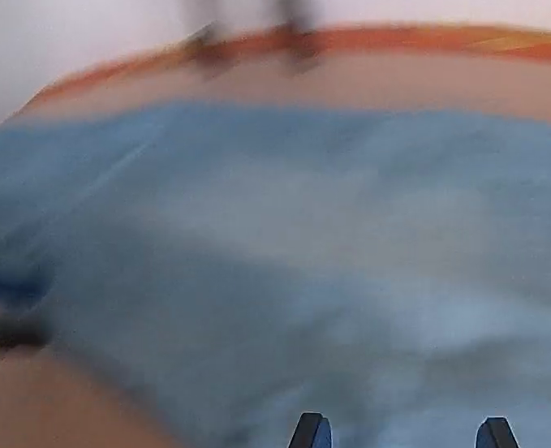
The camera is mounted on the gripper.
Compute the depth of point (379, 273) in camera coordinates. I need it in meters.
0.230 m
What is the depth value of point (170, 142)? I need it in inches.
15.8 in
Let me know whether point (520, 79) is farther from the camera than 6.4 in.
Yes
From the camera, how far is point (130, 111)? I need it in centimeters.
49.2 cm
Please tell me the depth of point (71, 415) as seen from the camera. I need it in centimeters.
24.3 cm
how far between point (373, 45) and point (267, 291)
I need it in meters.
0.295 m
